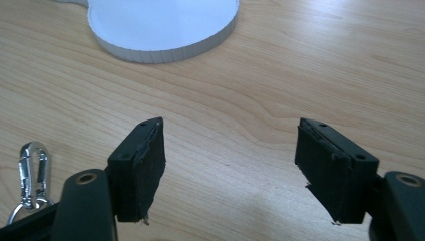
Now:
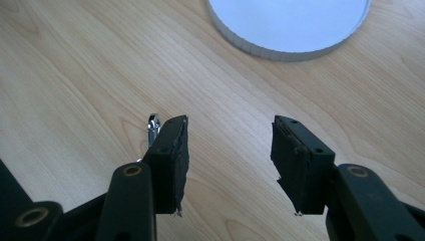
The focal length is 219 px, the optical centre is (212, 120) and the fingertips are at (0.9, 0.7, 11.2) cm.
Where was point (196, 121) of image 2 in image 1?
[94, 139]
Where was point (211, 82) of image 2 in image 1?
[107, 98]
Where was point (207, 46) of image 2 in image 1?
[99, 69]
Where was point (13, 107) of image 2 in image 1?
out of view
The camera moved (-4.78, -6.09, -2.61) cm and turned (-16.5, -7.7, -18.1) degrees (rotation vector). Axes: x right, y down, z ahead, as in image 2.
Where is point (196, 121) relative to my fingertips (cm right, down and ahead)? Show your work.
In image 1: (94, 139)
Lens distortion: small
Corrected for the turn = (94, 139) rotated by (16.5, 7.7, 18.1) degrees = (135, 44)
Shift in y = 44 − 121 = -77 px
Pixels from centre = 44 − 120 = -76 px
Depth = (focal length × move down − pixels from centre × move ahead) / shift = (219 × (-6.09) − (-76) × (-2.61)) / (-77) = (-1333.71 − 198.36) / (-77) = -1532.07 / (-77) = 19.9 cm
Right of the camera = (x − centre x) × depth / focal length = (196 − 212) × 19.9 / 219 = -1.5 cm
Down from the camera = (y − centre y) × depth / focal length = (121 − 120) × 19.9 / 219 = 0.1 cm
Offset = (right, down, depth) − fingertips = (-1.5, 0.1, 19.9) − (0.9, 0.7, 11.2) = (-2.4, -0.6, 8.7) cm
Would the fingertips close on that exact spot? no
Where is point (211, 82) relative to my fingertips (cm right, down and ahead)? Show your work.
In image 1: (107, 98)
Lens distortion: small
Corrected for the turn = (107, 98) rotated by (16.5, 7.7, 18.1) degrees = (155, 5)
Shift in y = 5 − 82 = -77 px
Pixels from centre = 5 − 120 = -115 px
Depth = (focal length × move down − pixels from centre × move ahead) / shift = (219 × (-6.09) − (-115) × (-2.61)) / (-77) = (-1333.71 − 300.15) / (-77) = -1633.86 / (-77) = 21.2 cm
Right of the camera = (x − centre x) × depth / focal length = (211 − 212) × 21.2 / 219 = -0.1 cm
Down from the camera = (y − centre y) × depth / focal length = (82 − 120) × 21.2 / 219 = -3.7 cm
Offset = (right, down, depth) − fingertips = (-0.1, -3.7, 21.2) − (0.9, 0.7, 11.2) = (-1.0, -4.4, 10.0) cm
Would the fingertips close on that exact spot? no
